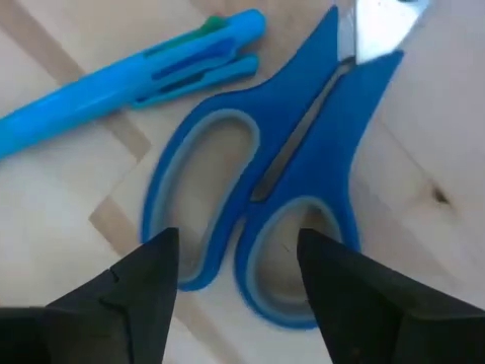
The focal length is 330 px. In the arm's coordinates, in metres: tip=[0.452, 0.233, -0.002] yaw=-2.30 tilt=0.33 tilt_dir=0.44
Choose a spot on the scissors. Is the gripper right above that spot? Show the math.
Scissors: pixel (273, 188)
Spot straight below the gripper: (241, 241)
Error right in the picture: about 0.010 m
Error up in the picture: about 0.019 m
Picture right, in the arm's axes = (cos(yaw), sin(yaw)) = (cos(-2.30), sin(-2.30)) = (-0.666, -0.746)
Picture up, in the arm's axes = (-sin(yaw), cos(yaw)) = (0.746, -0.666)
Move = error right * picture right + error up * picture up = 0.010 * (-0.666, -0.746) + 0.019 * (0.746, -0.666) = (0.008, -0.020) m
New position = tip + move = (0.452, 0.233) + (0.008, -0.020) = (0.460, 0.213) m
Length of the move = sqrt(0.008^2 + (-0.020)^2) = 0.022 m
Lined up (within 0.02 m)? 0.022 >= 0.02, so no
